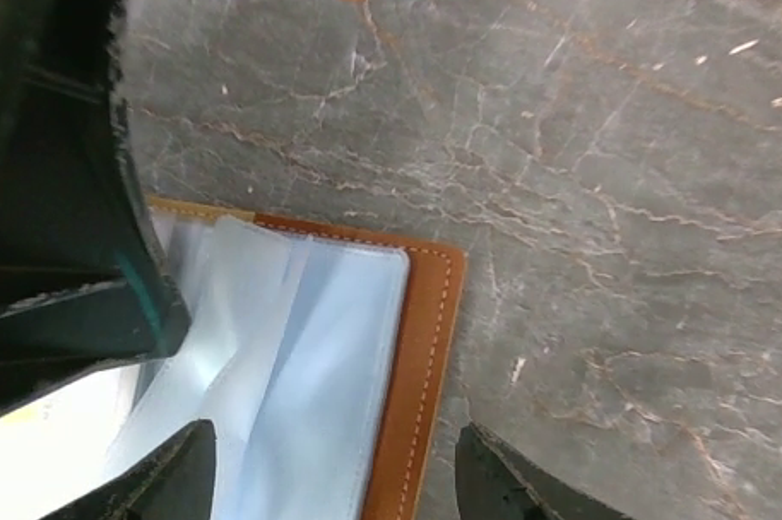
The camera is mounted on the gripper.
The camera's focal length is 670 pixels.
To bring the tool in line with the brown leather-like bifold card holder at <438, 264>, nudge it right.
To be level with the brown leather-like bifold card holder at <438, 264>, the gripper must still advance 61 millimeters.
